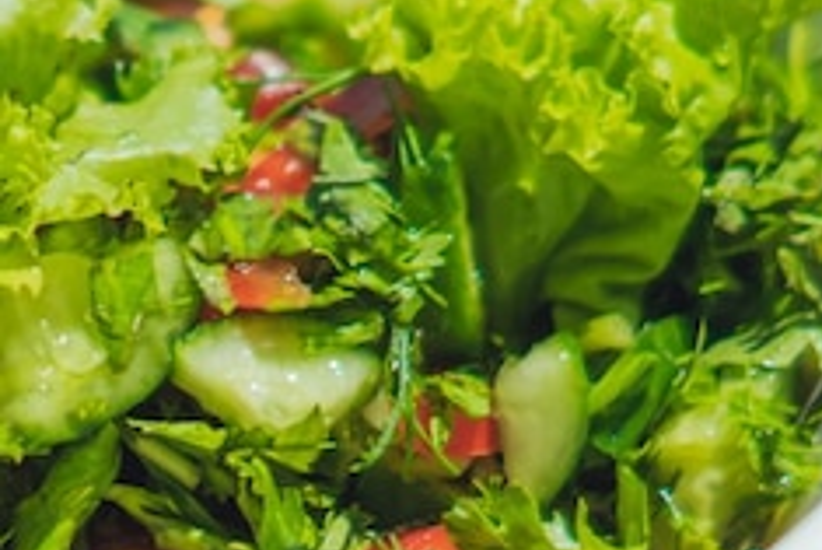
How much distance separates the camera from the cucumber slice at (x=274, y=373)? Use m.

Maybe 0.558 m.

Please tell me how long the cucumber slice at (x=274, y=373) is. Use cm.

close to 2.5 cm

